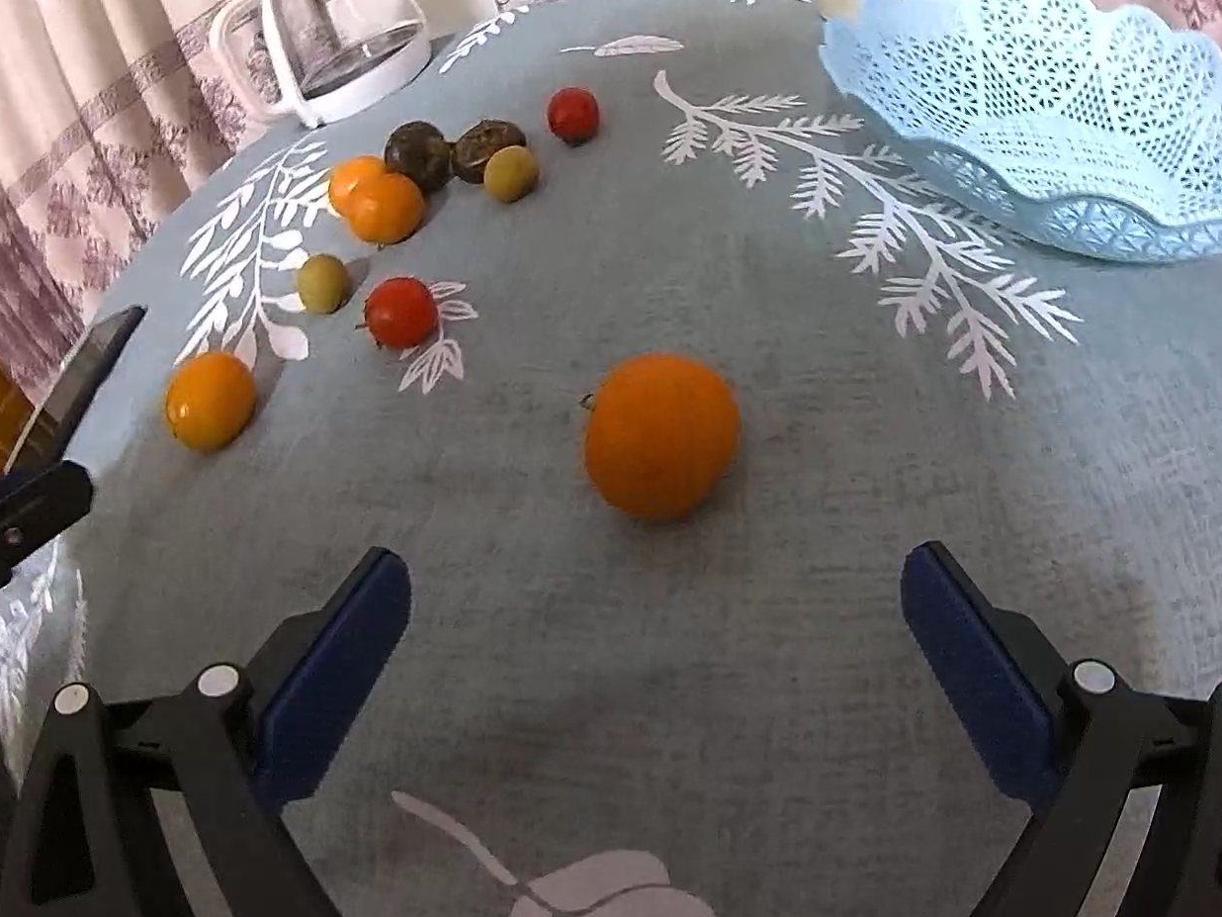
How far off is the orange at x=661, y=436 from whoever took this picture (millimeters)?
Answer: 134
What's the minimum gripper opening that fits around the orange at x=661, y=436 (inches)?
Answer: 1.4
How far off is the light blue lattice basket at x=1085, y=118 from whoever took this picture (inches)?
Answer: 8.8
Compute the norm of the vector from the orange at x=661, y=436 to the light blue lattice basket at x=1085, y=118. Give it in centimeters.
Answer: 26.9
